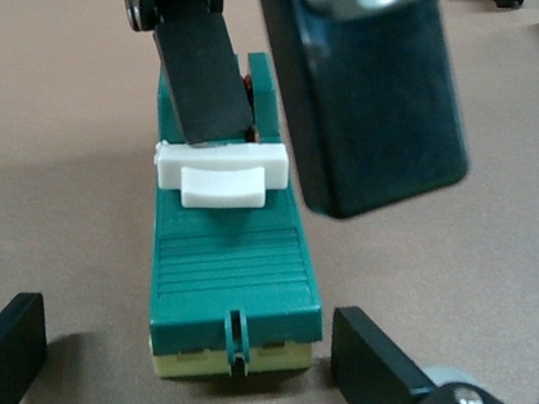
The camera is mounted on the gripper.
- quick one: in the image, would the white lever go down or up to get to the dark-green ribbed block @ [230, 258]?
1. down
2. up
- 1
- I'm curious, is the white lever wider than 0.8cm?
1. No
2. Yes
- 2
